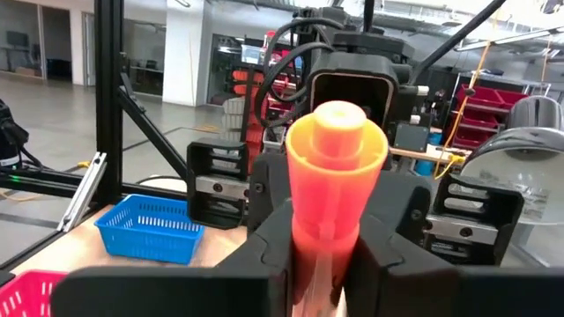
1. Tell me the distance from the viewpoint to the surface at 74,36. I need it in millimeters.
4918
2. what is distance of the surface at 386,224 to the camera
I need it in millimeters.
135
3. Can you estimate how far the surface at 175,99 is from the surface at 70,195 in millimeters?
4970
4. Depth to the surface at 379,235, please. I need it in millimeters.
73
5. What's the camera's distance to the surface at 175,99 in millimeters?
5146
6. I want to know how far the surface at 70,195 is from the camera. I need it in millimeters.
564
7. Please estimate how far the surface at 74,36 lies from the surface at 189,102. I need it in millimeters.
2270
